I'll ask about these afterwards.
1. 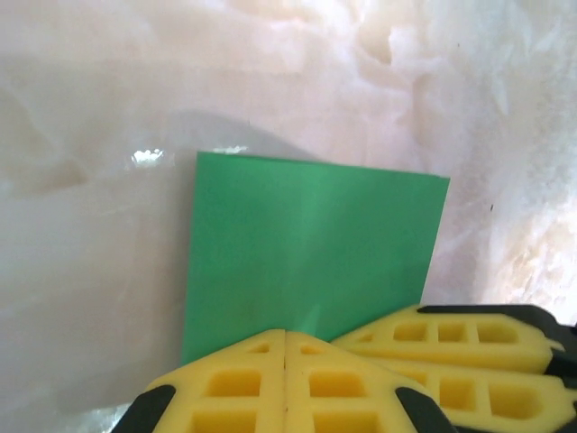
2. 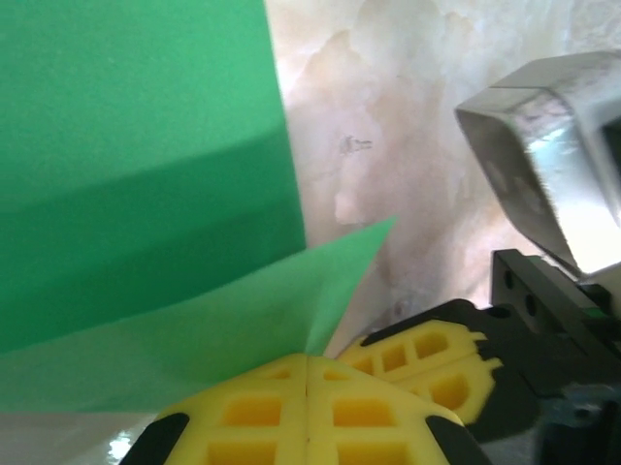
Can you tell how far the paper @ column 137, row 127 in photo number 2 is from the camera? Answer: approximately 74 millimetres
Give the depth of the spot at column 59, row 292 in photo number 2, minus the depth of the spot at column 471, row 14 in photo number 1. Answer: -47 millimetres
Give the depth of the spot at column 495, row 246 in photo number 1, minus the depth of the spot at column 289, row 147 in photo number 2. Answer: 61 millimetres
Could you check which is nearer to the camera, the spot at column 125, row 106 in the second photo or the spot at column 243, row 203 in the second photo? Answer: the spot at column 125, row 106 in the second photo
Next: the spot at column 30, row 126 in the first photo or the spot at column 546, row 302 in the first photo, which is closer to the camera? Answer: the spot at column 30, row 126 in the first photo
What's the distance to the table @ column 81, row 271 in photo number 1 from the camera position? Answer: approximately 72 millimetres
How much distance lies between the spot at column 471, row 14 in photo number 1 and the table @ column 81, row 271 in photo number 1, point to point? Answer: approximately 139 millimetres
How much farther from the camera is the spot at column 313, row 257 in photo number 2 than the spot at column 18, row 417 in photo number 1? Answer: 34 millimetres
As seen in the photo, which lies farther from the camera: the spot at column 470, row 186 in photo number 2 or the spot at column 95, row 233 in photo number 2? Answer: the spot at column 470, row 186 in photo number 2
